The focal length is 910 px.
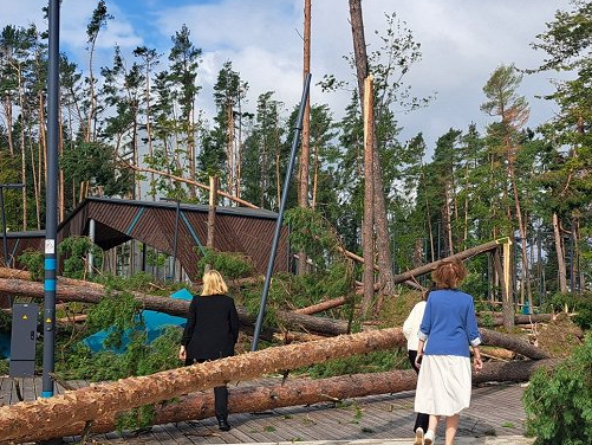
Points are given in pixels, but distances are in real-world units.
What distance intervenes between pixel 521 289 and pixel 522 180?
31.8 ft

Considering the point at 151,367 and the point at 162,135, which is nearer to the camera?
the point at 151,367

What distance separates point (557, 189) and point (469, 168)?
30.2m

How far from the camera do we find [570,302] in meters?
21.7

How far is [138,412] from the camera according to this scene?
846 cm

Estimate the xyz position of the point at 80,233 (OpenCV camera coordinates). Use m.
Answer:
(-5.73, 0.32, 24.58)

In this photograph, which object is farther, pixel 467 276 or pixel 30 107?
pixel 30 107

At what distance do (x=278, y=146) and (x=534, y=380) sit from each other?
62.8 meters

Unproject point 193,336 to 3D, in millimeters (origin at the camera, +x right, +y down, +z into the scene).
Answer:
(-1032, 1153, 9143)

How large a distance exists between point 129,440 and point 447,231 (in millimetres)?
66258

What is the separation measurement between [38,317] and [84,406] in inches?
217

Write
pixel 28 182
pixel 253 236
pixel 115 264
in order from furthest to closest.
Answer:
pixel 28 182 → pixel 115 264 → pixel 253 236

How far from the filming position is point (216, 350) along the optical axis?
9.05m

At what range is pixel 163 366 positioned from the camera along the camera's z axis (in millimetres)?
10791

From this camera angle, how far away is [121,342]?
12440mm

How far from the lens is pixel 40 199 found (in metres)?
60.3

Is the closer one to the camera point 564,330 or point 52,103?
point 52,103

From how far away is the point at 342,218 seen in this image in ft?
207

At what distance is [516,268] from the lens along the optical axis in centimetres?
6515

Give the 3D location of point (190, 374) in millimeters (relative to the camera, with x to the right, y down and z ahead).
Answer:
(-873, 1268, 7542)

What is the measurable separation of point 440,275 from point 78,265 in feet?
26.8

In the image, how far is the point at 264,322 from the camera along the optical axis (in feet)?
42.9

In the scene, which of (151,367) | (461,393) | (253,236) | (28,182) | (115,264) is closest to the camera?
(461,393)
